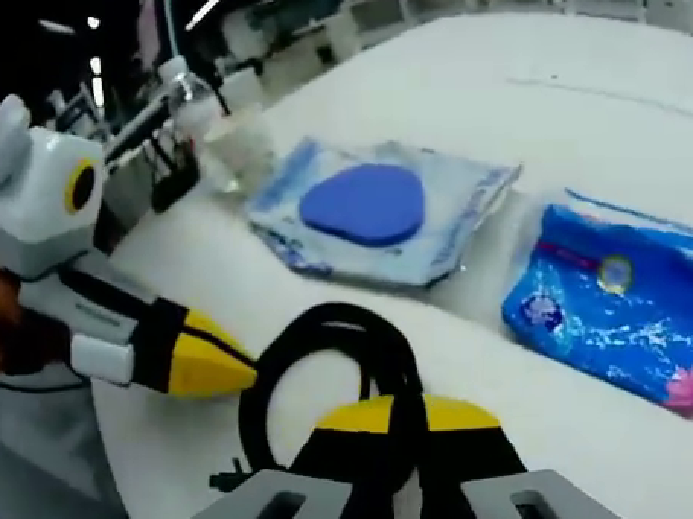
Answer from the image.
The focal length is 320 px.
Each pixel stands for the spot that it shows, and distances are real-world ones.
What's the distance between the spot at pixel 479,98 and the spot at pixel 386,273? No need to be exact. 25 centimetres
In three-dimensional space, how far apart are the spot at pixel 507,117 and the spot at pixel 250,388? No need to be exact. 30 centimetres
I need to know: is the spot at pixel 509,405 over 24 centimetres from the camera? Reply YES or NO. NO
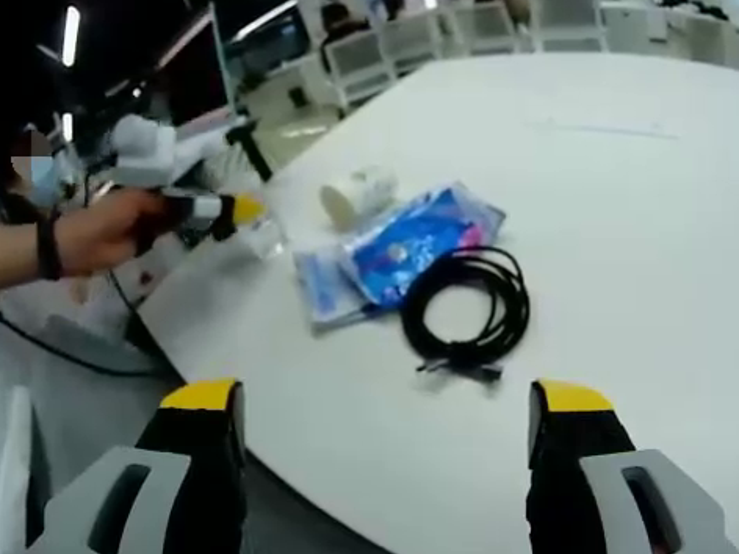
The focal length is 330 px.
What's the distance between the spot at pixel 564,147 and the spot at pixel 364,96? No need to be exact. 226 centimetres
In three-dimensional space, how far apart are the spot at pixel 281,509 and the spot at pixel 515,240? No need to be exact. 32 centimetres
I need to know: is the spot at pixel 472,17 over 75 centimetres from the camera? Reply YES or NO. YES
